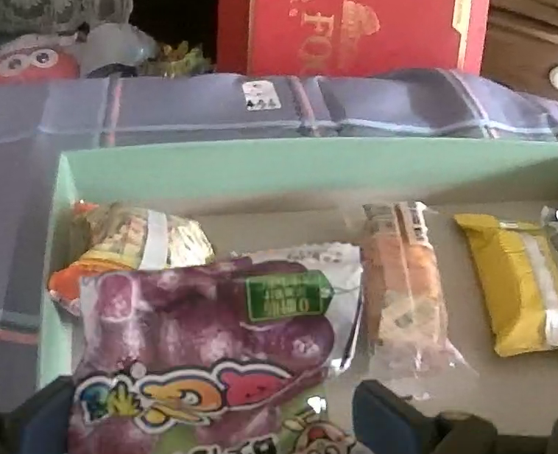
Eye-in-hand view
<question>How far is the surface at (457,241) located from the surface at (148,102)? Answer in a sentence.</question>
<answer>The actual distance between the surface at (457,241) and the surface at (148,102) is close to 25.0 centimeters.</answer>
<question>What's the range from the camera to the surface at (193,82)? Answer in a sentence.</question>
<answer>The z-distance from the camera to the surface at (193,82) is 43.9 centimeters.</answer>
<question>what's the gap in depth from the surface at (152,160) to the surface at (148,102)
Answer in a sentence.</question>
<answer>The depth offset of the surface at (148,102) relative to the surface at (152,160) is 11.8 centimeters.</answer>
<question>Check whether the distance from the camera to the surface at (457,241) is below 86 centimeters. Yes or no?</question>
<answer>yes</answer>
